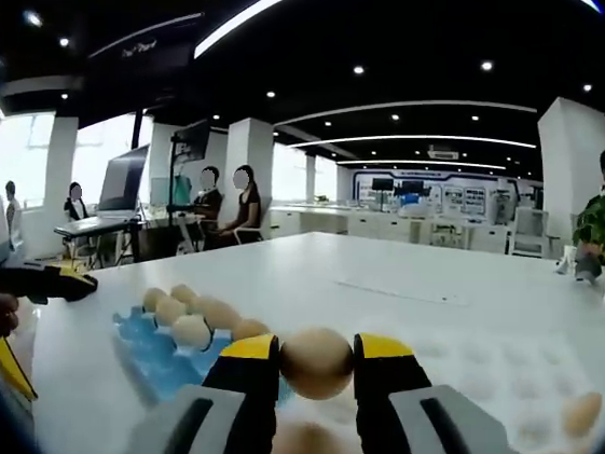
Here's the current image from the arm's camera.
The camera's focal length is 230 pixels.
Looking through the camera, the spot at (182, 156) is about 1.72m away.
The spot at (368, 293) lies at roughly 0.43m from the camera.
The spot at (345, 98) sits 3.59m from the camera.
Of the pair the spot at (496, 322) and the spot at (409, 212), the one farther out is the spot at (409, 212).
